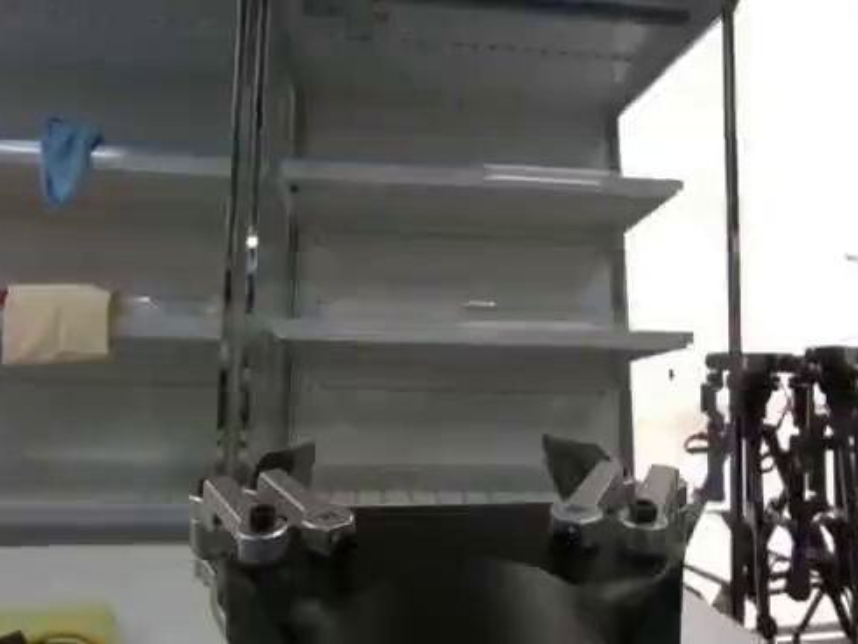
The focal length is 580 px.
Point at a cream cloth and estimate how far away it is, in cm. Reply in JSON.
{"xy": [55, 322], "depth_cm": 111.6}
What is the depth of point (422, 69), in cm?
149.1
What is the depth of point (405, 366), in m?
1.55
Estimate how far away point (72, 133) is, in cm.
118.3
